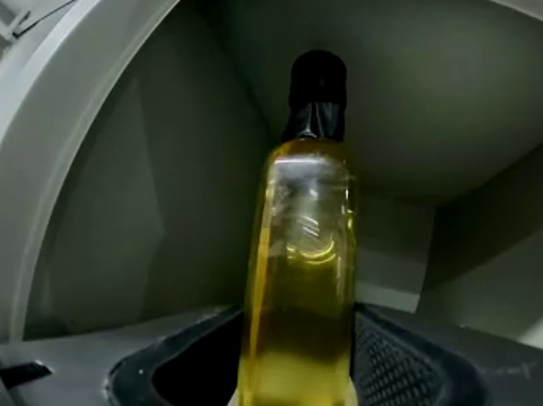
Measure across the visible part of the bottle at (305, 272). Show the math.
True size ≈ 4.1 cm
Endpoints: (249, 269), (353, 276)
Apparent size = √((353 - 249)² + (276 - 269)²) = 104 px
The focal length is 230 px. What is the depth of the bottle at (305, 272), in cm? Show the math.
Depth = focal length · true size / apparent size = 230 · 4.1 / 104 = 9.1 cm
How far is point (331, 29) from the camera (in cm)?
11.6
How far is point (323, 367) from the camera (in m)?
0.08
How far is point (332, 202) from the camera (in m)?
0.10
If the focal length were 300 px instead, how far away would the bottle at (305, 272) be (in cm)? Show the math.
Depth = focal length · true size / apparent size = 300 · 4.1 / 104 = 11.8 cm
